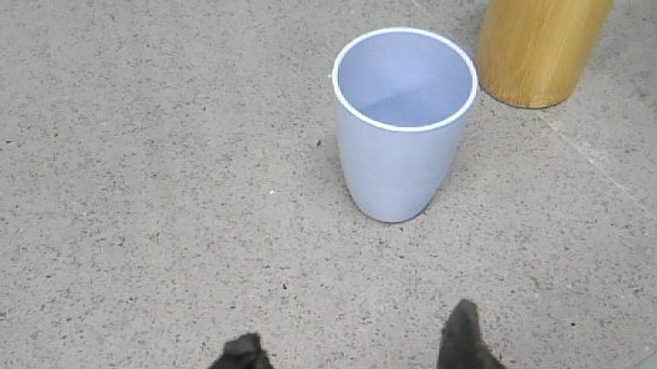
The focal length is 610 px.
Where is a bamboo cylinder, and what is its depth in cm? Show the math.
Pixel: (546, 13)
Opposite edges: (486, 14), (592, 43)
Apparent size = sqrt((592 - 486)**2 + (43 - 14)**2) = 110 px
Real size ~ 7.6 cm
Depth = focal length * real size / apparent size = 610 * 7.6 / 110 = 42.1 cm
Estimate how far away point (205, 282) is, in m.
0.38
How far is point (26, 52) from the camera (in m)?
0.48
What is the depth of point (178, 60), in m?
0.48
